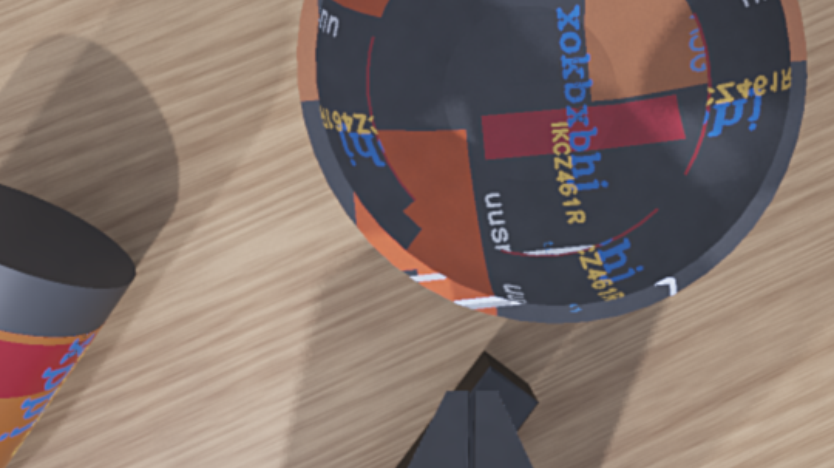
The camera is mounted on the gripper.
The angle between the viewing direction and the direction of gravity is 3 deg.
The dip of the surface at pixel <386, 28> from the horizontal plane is 44 deg.
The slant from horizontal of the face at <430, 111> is 33 deg.
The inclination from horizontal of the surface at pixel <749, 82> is 60 deg.
